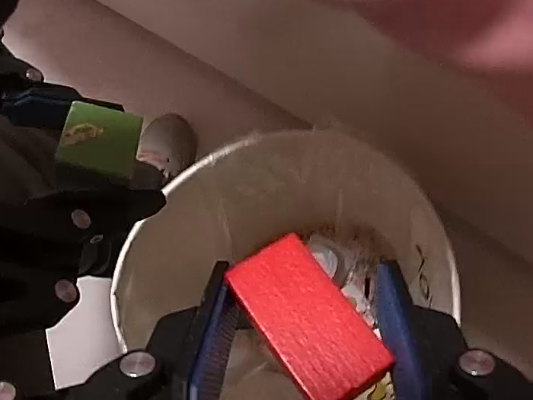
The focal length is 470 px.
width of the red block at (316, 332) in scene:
0.8 inches
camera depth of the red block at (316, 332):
3.8 inches
